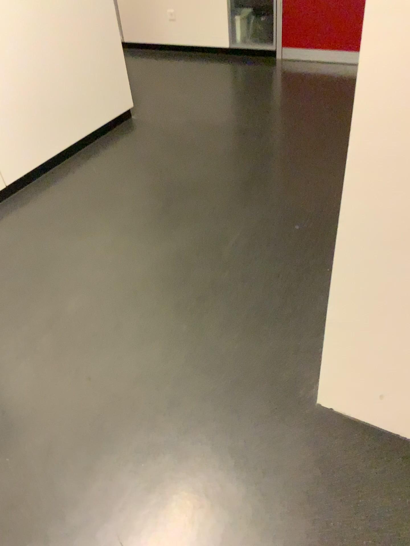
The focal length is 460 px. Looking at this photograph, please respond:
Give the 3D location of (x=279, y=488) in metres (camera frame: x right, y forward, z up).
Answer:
(0.21, 1.28, -0.63)

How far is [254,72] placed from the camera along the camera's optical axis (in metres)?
4.08

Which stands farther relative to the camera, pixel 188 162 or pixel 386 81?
pixel 188 162

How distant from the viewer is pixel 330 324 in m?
1.23

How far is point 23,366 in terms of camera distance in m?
1.71

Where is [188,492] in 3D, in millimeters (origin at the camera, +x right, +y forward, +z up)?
(-46, 1297, -643)

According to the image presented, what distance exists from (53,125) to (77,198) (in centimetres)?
55

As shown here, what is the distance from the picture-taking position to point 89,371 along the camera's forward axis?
166 cm

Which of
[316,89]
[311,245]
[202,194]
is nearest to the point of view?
[311,245]

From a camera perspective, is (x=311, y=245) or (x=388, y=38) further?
(x=311, y=245)

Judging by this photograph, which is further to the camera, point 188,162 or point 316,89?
point 316,89

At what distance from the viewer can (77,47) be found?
9.22 feet

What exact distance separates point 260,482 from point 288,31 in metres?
3.89

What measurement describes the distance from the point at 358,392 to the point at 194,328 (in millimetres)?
669

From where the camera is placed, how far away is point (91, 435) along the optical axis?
57.6 inches

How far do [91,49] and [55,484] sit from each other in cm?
259

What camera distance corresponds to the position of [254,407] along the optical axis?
4.88 ft

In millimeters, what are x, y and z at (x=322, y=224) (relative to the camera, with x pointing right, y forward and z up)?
(583, 2240, 213)

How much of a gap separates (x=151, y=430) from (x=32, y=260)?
3.82ft

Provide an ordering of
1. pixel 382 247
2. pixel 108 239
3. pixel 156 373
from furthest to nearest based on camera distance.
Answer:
pixel 108 239 > pixel 156 373 > pixel 382 247

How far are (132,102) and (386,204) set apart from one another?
10.4ft

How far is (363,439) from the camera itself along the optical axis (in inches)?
53.9

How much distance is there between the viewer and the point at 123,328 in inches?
71.4
